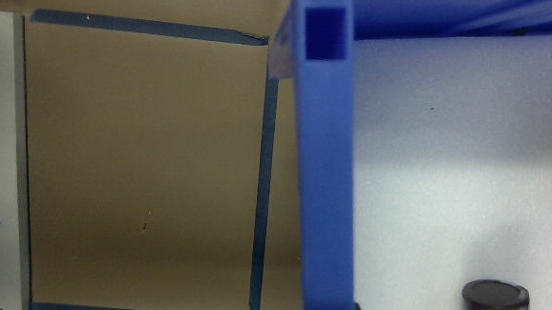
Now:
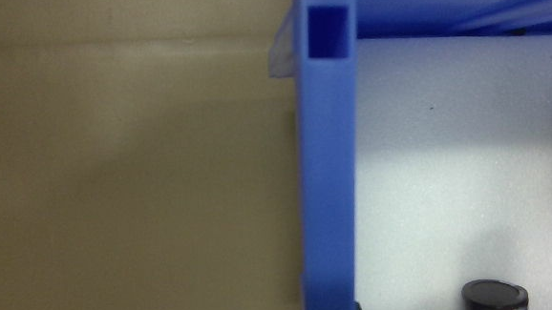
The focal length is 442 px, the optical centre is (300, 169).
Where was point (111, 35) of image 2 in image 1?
out of view
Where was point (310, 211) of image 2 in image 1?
moved
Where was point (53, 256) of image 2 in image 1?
out of view
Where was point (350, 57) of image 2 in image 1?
moved
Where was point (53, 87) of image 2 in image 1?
out of view
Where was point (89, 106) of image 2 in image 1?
out of view
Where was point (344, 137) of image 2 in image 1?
moved
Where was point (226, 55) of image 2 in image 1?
out of view
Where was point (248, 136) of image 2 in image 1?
out of view
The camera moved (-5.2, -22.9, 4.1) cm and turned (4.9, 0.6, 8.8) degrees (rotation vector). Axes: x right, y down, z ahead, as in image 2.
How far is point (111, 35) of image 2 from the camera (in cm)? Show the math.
In image 1: out of view, so can't triangulate
Estimated depth ~ 27.3 cm
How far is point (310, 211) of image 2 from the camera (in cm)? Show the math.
In image 1: it moved, so can't triangulate
Estimated depth ~ 10.5 cm
